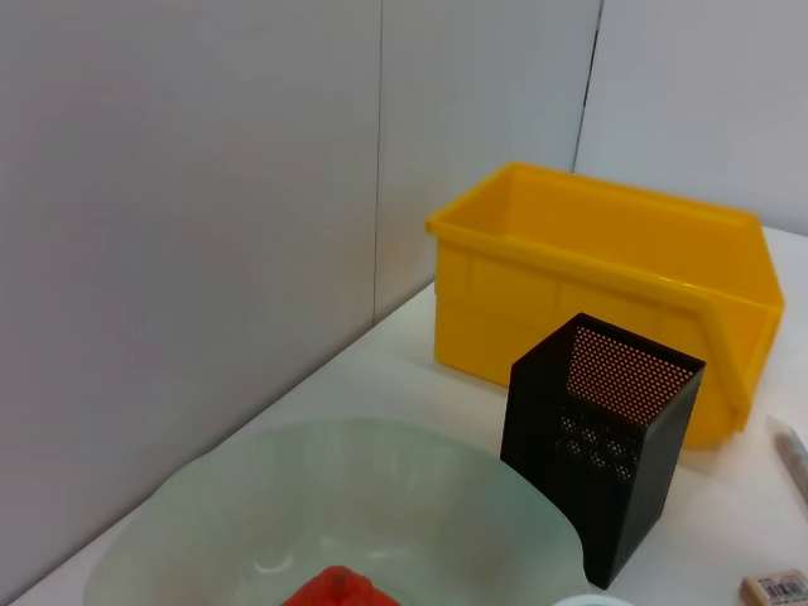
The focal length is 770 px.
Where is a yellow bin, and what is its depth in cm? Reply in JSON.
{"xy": [595, 278], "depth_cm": 45.5}
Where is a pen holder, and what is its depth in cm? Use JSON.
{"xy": [600, 456], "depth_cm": 36.5}
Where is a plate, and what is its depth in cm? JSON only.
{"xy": [380, 493], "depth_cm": 41.4}
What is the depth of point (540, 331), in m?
0.500
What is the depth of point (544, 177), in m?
0.584
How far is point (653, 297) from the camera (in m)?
0.441
